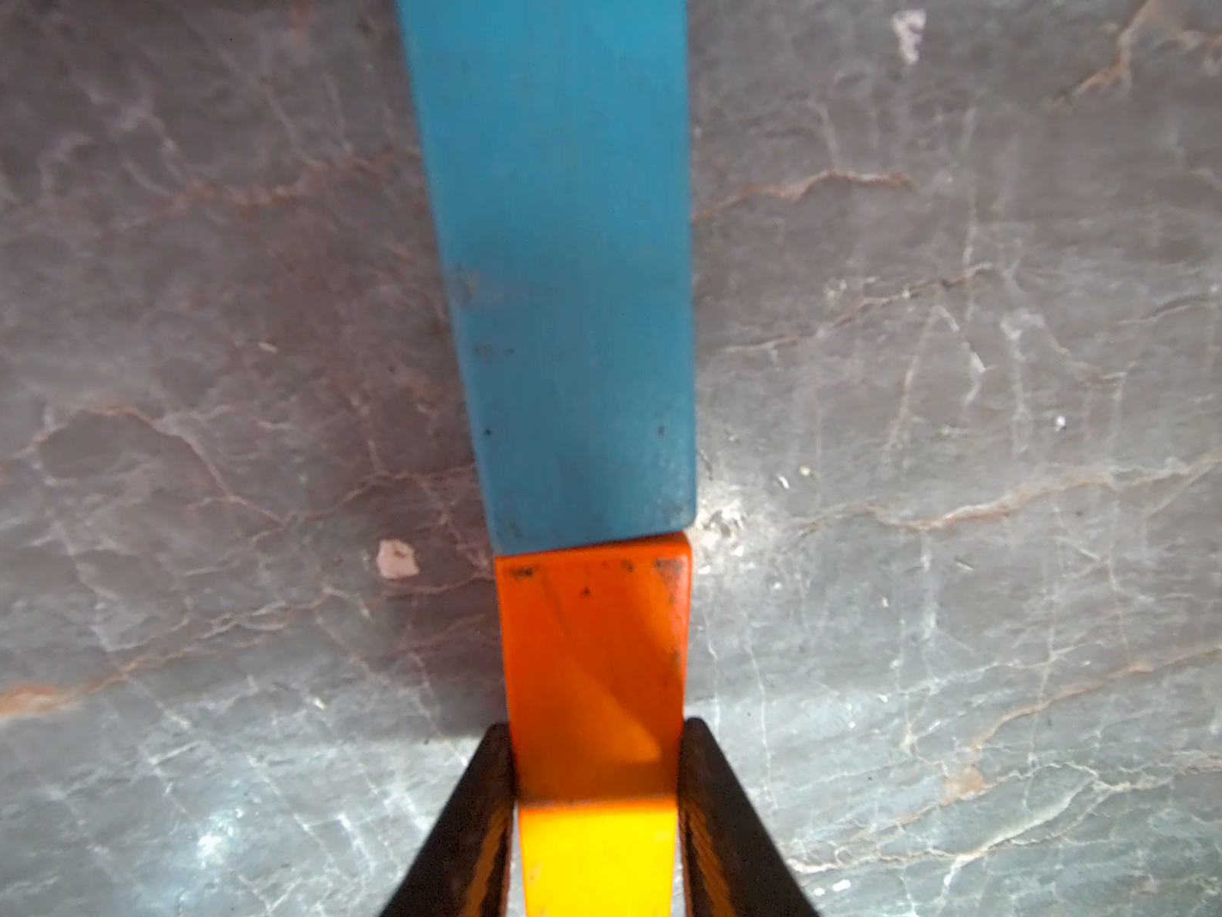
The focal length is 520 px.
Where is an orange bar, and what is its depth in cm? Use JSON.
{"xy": [594, 606], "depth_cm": 7.5}
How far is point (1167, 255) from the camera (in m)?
0.083
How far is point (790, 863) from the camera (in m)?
0.125
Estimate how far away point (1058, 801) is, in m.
0.129
